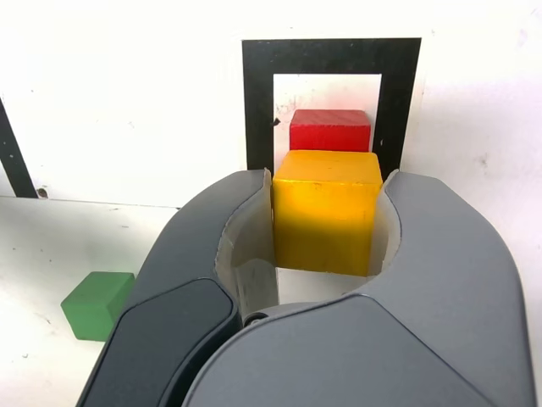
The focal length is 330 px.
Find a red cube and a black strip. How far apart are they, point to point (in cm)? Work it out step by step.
Red cube: pixel (334, 131), depth ≈ 16.2 cm
Black strip: pixel (390, 57), depth ≈ 18.1 cm
Gap across the image ≈ 5.7 cm
Depth gap = 18.1 − 16.2 = 1.9 cm
Distance = √(gap across the image² + depth gap²) = √(5.7² + 1.9²) = 6.0 cm
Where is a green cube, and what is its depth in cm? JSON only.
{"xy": [93, 307], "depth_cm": 24.6}
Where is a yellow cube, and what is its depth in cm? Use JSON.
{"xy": [324, 190], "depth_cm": 11.7}
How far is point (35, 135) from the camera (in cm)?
23.3
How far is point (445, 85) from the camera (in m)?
0.183
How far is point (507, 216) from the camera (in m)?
0.211
